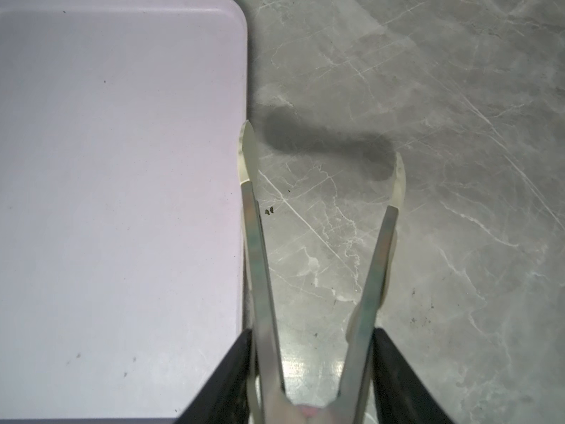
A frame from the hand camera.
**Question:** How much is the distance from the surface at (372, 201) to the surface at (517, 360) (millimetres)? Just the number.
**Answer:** 196

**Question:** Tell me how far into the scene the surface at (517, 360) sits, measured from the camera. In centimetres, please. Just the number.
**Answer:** 20.2

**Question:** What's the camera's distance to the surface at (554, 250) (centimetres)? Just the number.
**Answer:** 20.1

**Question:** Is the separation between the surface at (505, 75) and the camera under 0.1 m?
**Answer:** No

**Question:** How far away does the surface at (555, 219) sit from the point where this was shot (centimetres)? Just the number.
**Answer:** 20.2

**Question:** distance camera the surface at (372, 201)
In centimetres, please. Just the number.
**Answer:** 22.3

